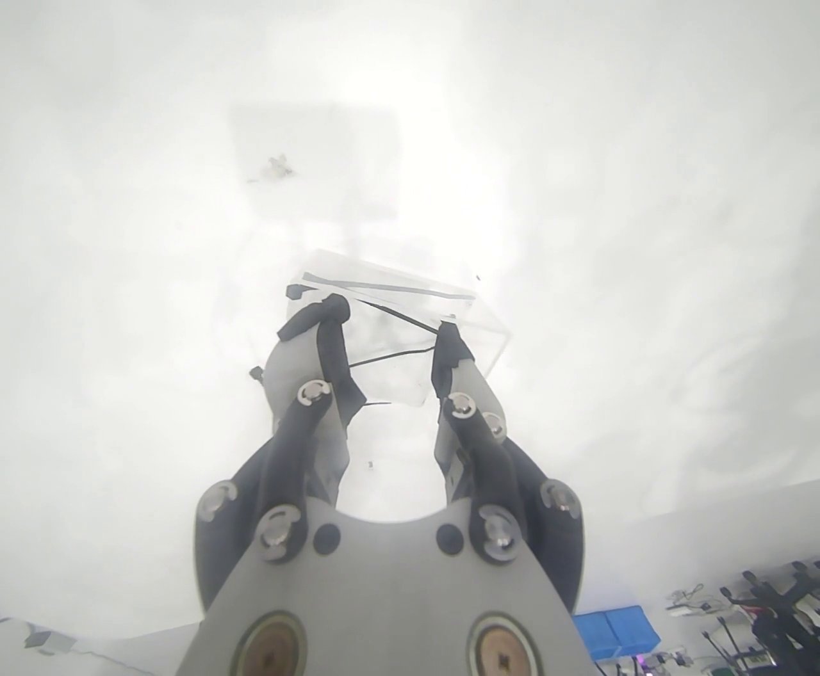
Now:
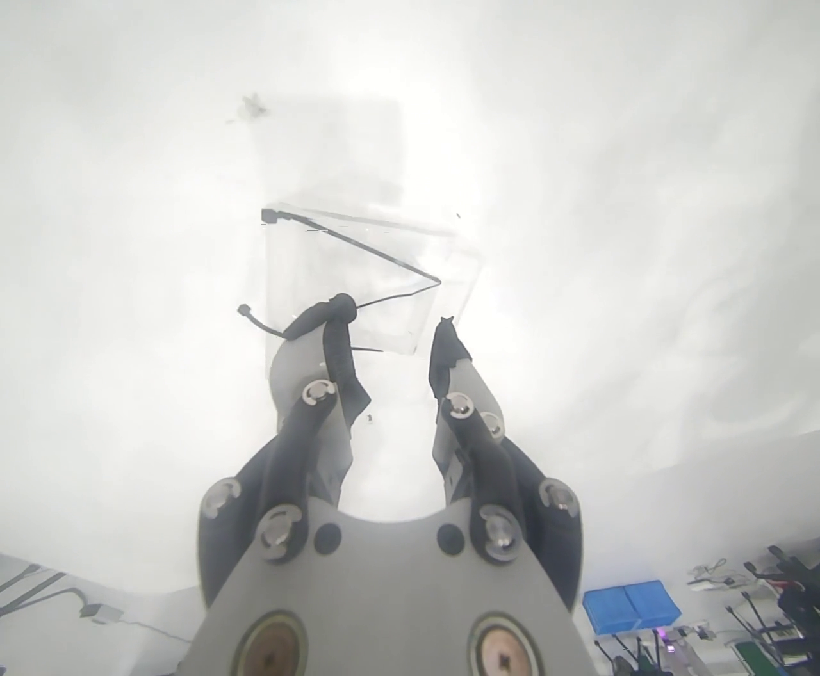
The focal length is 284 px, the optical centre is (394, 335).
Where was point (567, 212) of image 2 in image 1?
[583, 280]
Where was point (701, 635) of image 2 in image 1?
[678, 661]
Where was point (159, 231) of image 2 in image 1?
[165, 281]
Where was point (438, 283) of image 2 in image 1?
hidden
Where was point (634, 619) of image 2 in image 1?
[614, 647]
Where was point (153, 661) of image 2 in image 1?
out of view
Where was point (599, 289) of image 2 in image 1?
[609, 350]
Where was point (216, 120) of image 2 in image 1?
[238, 178]
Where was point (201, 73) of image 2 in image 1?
[227, 135]
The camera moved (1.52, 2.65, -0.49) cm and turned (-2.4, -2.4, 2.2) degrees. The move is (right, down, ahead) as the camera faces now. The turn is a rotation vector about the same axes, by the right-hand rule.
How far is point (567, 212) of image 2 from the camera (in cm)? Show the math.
Match in image 1: (583, 280)
Lens distortion: small
With the camera's turn undone = (583, 280) rotated by (2.4, 2.4, -2.2) degrees = (600, 258)
Parallax in y = 258 − 212 = 46 px
Pixels from centre = 258 − 335 = -77 px
Depth = (focal length × move down − pixels from centre × move ahead) / parallax = (284 × 2.65 − (-77) × (-0.49)) / 46 = (752.6 − 37.73) / 46 = 714.87 / 46 = 15.5 cm
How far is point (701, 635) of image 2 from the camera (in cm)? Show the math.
Match in image 1: (678, 661)
Lens distortion: small
With the camera's turn undone = (678, 661) rotated by (2.4, 2.4, -2.2) degrees = (701, 637)
Parallax in y = 637 − 635 = 2 px, too small to triangulate
Estimated depth ≈ 335.8 cm
